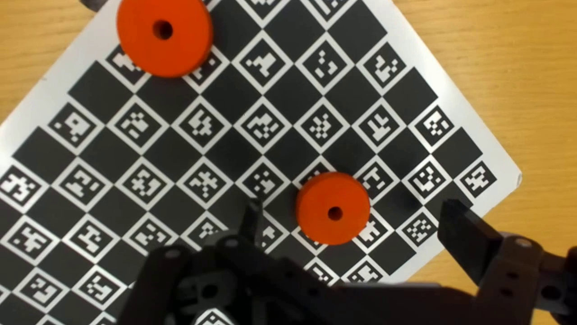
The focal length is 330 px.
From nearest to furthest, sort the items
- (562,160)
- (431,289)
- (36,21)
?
(431,289), (36,21), (562,160)

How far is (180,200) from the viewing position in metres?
0.16

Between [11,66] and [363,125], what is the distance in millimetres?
171

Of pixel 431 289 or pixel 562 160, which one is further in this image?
pixel 562 160

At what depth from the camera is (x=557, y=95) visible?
0.17 meters

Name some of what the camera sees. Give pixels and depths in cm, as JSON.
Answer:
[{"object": "checkered board", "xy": [198, 122], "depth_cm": 15.2}]

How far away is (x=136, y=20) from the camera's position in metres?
0.13

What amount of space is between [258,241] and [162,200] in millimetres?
58

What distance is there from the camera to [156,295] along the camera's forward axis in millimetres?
89

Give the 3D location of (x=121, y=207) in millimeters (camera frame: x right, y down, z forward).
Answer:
(-81, 21, 160)

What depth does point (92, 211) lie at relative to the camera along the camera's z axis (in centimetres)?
16.0

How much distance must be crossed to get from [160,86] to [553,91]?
19.6 centimetres

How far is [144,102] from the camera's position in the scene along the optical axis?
0.15 meters

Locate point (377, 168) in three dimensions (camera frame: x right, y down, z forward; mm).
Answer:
(44, 2, 167)

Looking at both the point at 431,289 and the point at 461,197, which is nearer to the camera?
the point at 431,289

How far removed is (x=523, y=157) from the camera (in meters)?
0.18

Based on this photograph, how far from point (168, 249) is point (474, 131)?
0.15 meters

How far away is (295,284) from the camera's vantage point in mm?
87
